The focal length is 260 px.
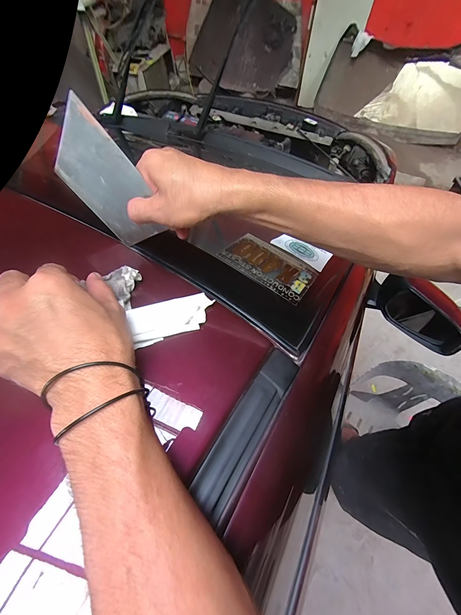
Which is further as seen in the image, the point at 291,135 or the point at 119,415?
the point at 291,135

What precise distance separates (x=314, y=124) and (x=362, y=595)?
2.223 metres

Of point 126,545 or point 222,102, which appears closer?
point 126,545

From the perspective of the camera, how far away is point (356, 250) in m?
0.264

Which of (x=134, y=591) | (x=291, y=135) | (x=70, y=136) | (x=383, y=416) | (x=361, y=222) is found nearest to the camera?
(x=134, y=591)

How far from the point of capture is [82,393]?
6.82 inches

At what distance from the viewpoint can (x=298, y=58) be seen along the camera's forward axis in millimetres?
2079

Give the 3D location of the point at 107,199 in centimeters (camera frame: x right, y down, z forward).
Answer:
(-14.3, -12.6, 30.7)

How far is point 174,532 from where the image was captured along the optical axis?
0.151 m

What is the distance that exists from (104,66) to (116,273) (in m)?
2.378

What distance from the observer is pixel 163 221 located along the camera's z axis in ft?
0.890

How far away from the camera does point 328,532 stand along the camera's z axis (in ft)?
4.273

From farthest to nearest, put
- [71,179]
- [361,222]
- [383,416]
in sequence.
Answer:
[383,416]
[71,179]
[361,222]

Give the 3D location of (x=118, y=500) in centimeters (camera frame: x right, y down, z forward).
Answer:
(-6.4, 11.1, 15.1)

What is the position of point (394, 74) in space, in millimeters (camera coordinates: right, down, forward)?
(1242, -1762, 1988)

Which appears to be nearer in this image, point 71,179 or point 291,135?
point 71,179

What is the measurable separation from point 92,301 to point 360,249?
0.815ft

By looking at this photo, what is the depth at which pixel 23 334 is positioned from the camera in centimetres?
17.8

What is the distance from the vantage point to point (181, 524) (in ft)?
0.508

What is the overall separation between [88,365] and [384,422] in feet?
4.290

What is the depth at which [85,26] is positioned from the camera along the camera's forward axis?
1.543 meters

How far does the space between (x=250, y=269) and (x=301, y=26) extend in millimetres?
2544

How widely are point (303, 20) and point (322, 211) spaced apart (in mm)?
2587
